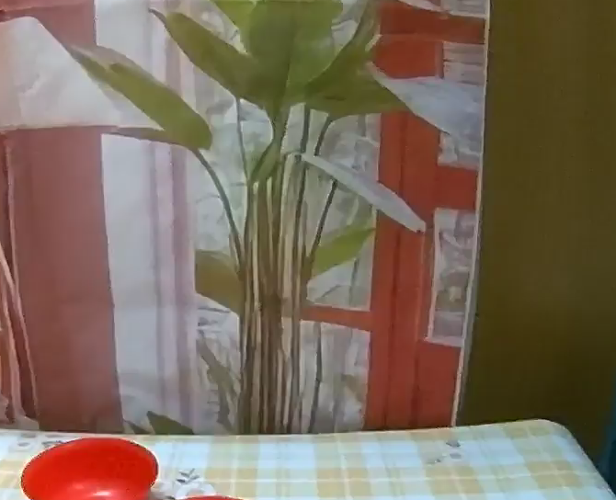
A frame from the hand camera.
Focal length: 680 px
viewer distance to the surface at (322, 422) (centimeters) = 77
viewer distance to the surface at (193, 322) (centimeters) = 75
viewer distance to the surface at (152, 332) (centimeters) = 75
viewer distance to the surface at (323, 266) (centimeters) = 73
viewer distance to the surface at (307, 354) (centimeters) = 75
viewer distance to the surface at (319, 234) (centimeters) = 72
